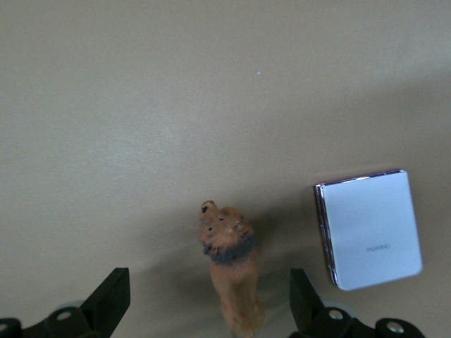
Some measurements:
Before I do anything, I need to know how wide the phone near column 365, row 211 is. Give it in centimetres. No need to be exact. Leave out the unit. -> 7
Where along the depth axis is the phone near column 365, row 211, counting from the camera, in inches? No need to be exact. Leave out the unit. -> 8
